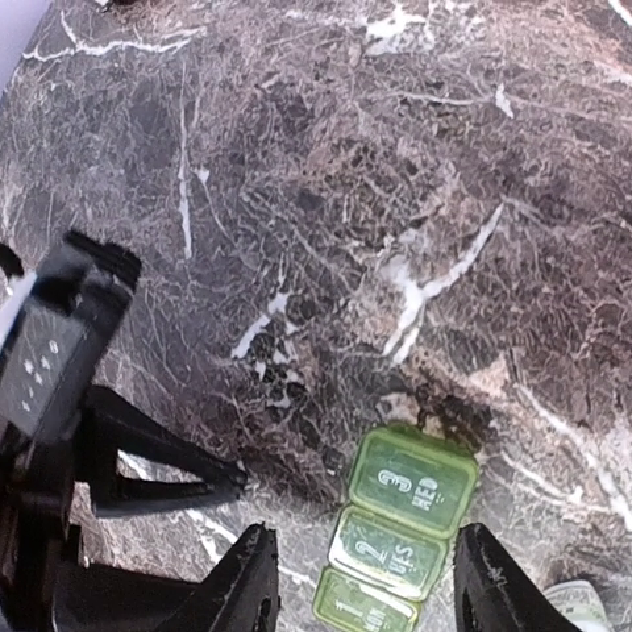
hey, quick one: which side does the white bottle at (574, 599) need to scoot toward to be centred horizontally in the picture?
left
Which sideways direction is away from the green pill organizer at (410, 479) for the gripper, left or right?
left
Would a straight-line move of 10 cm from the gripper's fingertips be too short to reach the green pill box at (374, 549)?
no
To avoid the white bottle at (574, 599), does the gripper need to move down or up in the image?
up
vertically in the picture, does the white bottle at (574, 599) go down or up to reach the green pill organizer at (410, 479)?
up
